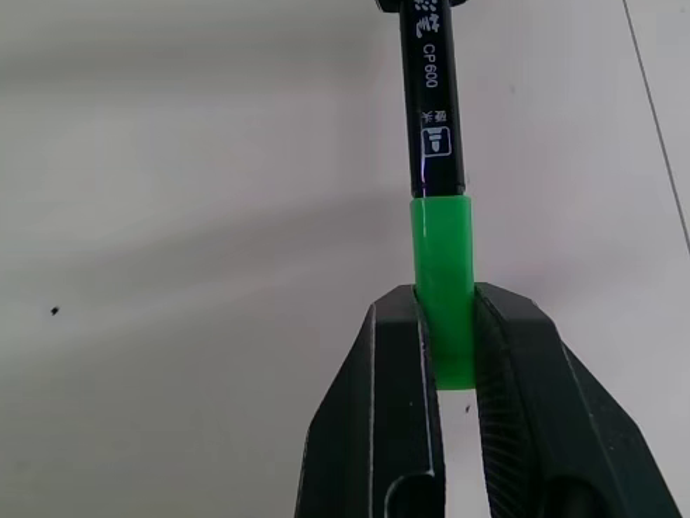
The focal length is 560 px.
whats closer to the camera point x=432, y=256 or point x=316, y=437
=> point x=316, y=437
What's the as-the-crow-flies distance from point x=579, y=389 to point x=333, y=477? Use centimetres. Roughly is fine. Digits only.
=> 3
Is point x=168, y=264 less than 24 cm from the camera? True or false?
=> True.
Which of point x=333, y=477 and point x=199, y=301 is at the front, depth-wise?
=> point x=333, y=477
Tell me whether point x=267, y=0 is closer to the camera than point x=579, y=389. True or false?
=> False.
